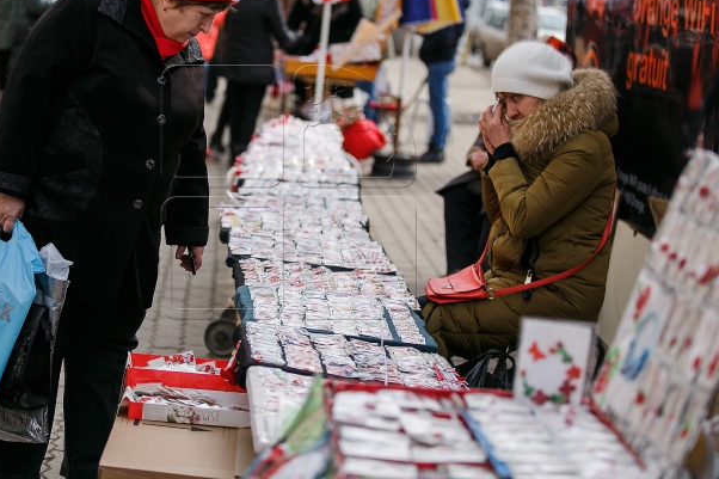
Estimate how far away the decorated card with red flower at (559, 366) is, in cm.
200.2
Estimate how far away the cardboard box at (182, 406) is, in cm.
311.3
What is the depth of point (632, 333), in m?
1.978
